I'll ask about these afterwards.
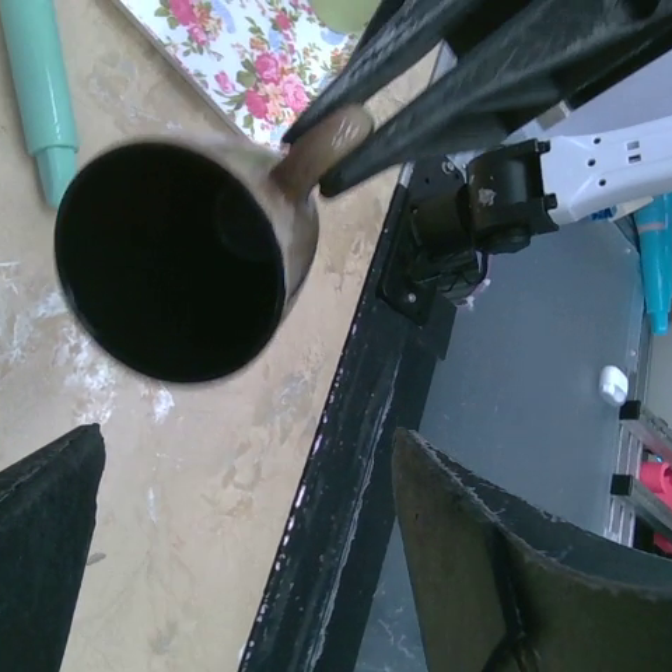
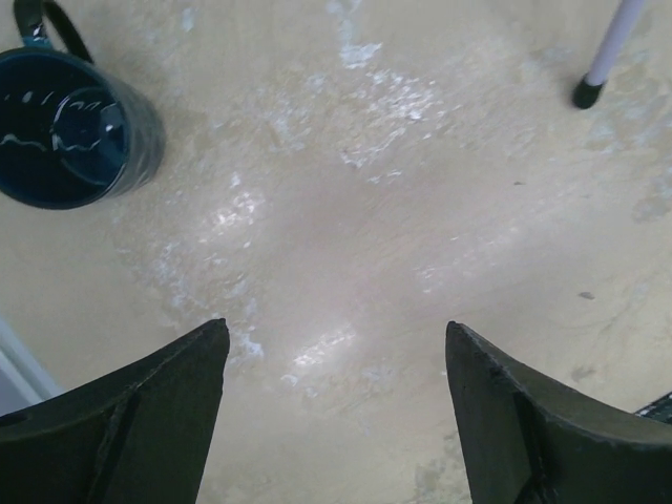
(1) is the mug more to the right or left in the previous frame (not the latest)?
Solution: left
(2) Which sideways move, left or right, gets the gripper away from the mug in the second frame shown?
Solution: right
